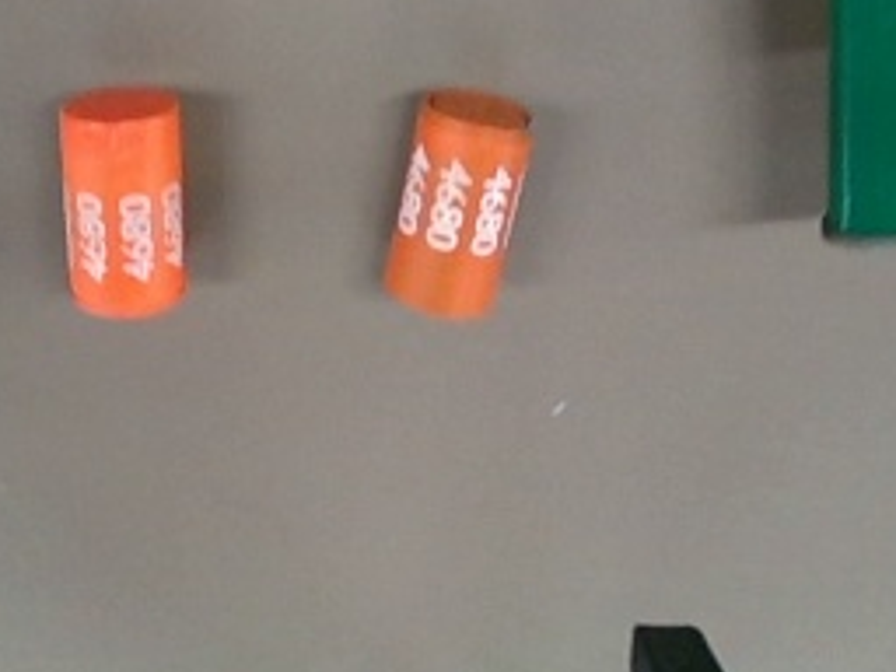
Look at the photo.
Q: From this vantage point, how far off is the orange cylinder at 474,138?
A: approx. 19.6 in
